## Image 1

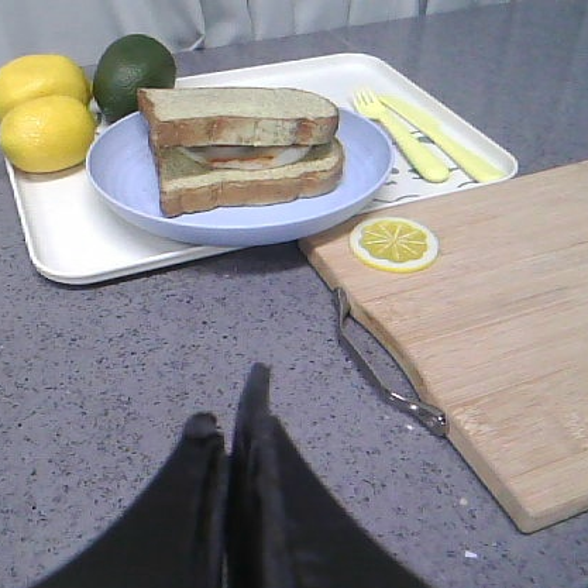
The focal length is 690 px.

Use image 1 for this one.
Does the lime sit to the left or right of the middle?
Left

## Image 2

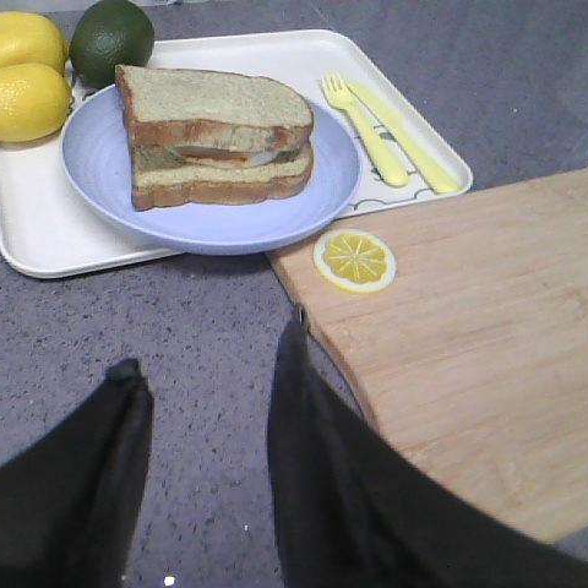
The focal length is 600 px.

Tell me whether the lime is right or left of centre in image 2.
Left

